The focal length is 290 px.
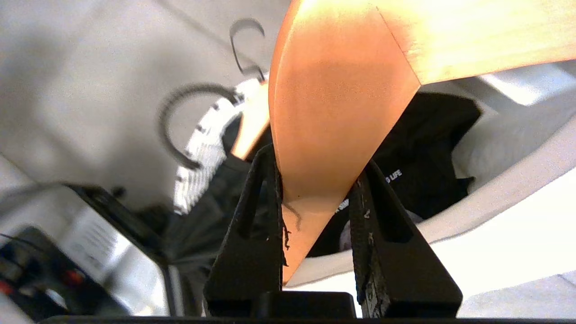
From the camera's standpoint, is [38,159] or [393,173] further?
[38,159]

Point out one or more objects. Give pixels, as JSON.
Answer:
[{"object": "wooden hanger", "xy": [324, 113]}]

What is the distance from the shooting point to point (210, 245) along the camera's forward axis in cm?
38.2

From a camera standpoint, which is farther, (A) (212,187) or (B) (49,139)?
(B) (49,139)

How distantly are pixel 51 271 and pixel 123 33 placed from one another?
0.596 metres

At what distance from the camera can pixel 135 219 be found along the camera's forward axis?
1.814ft

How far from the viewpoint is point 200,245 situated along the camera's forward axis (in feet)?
1.265

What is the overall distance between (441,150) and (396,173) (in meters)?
0.058

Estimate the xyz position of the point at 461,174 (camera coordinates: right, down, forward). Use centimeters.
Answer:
(20.3, 1.4, 35.1)

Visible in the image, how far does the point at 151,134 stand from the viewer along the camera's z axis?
758mm

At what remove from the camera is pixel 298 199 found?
125 millimetres

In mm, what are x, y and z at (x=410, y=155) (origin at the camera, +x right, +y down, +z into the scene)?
(145, -8, 359)

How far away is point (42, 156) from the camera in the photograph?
787 mm

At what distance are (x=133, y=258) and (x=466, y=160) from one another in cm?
52.3

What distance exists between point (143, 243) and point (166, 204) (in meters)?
0.250

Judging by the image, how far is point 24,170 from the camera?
792 mm

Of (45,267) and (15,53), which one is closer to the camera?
(45,267)

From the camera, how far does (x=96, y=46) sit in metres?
0.783
